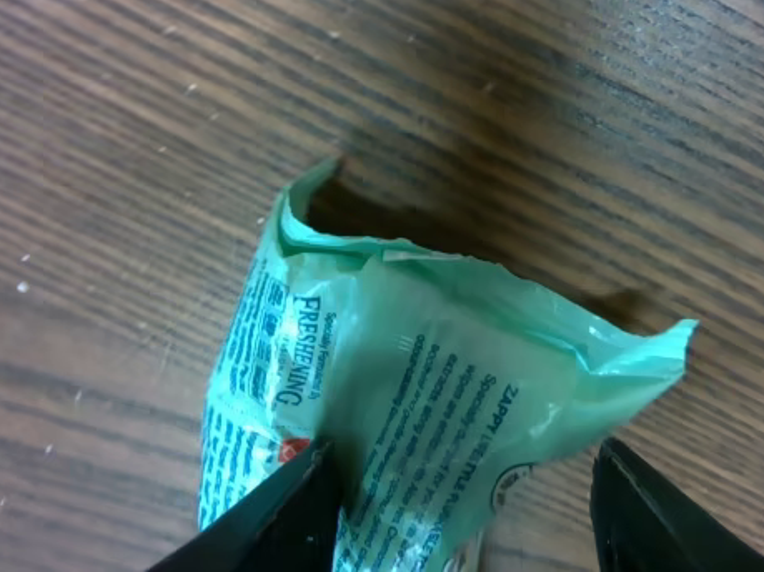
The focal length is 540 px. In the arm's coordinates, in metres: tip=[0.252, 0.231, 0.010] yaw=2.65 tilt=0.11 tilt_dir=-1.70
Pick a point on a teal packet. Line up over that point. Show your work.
Teal packet: pixel (405, 353)
Where the gripper would land: (463, 468)
Gap right in the picture ≈ -0.010 m
Gap up in the picture ≈ 0.024 m
Picture right, in the arm's axes = (cos(yaw), sin(yaw)) = (cos(2.65), sin(2.65)) = (-0.882, 0.472)
Picture up, in the arm's axes = (-sin(yaw), cos(yaw)) = (-0.472, -0.882)
Move = gap right × picture right + gap up × picture up = -0.010 × (-0.882, 0.472) + 0.024 × (-0.472, -0.882) = (-0.003, -0.026) m
Goal = tip + move = (0.252, 0.231) + (-0.003, -0.026) = (0.249, 0.205) m
Distance to move = √((-0.003)² + (-0.026)²) = 0.026 m
Lined up before the move (within 0.02 m)? 0.026 ≥ 0.02, so no
